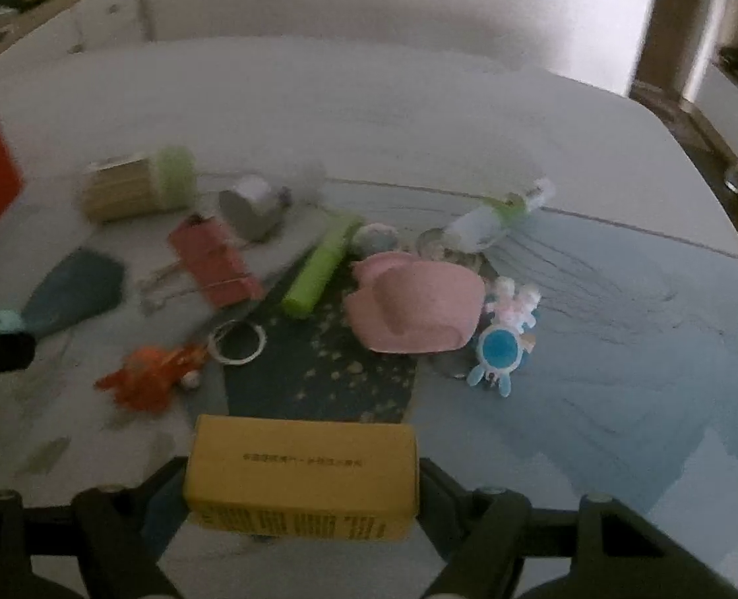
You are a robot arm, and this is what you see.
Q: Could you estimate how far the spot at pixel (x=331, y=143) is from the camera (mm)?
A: 378 millimetres
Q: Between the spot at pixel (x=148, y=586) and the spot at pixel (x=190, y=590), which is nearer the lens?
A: the spot at pixel (x=148, y=586)
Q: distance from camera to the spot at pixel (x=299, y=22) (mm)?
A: 1094 millimetres
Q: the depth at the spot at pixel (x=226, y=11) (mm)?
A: 1066 millimetres
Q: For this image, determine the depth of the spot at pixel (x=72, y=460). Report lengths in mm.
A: 201 millimetres
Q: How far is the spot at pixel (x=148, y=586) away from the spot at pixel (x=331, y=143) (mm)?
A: 362 millimetres
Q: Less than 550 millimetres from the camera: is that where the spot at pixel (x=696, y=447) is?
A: yes
